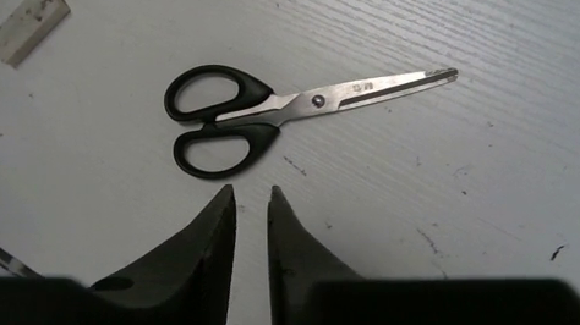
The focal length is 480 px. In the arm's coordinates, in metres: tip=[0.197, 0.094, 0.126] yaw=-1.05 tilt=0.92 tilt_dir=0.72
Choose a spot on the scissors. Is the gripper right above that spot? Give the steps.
Scissors: pixel (253, 116)
Spot straight below the gripper: (314, 174)
Gap right in the picture: about -0.034 m
Gap up in the picture: about 0.032 m
Picture right, in the arm's axes = (cos(yaw), sin(yaw)) = (cos(-1.05), sin(-1.05)) = (0.498, -0.867)
Picture up, in the arm's axes = (-sin(yaw), cos(yaw)) = (0.867, 0.498)
Move = gap right * picture right + gap up * picture up = -0.034 * (0.498, -0.867) + 0.032 * (0.867, 0.498) = (0.011, 0.045) m
Goal = tip + move = (0.197, 0.094) + (0.011, 0.045) = (0.208, 0.139) m
Length of the move = sqrt(0.011^2 + 0.045^2) = 0.046 m
Lined up (within 0.02 m)? 0.046 >= 0.02, so no
